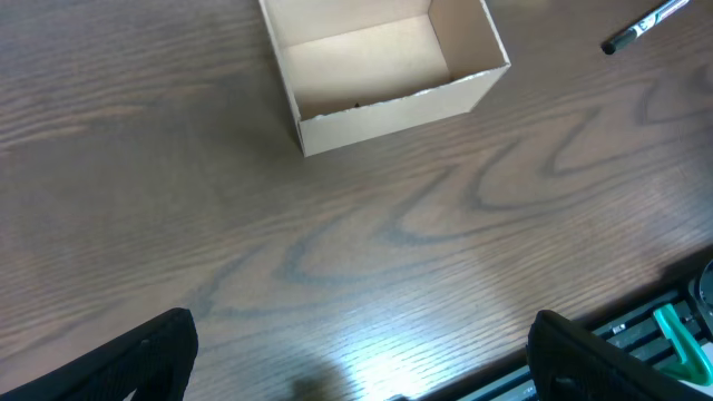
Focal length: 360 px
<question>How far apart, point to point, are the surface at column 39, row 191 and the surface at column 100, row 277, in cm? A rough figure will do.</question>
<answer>11</answer>
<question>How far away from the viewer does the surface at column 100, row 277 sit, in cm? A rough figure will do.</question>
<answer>35</answer>
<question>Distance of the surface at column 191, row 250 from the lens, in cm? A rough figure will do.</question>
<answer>36</answer>
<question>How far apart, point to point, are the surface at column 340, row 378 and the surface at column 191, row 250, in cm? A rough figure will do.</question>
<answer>19</answer>
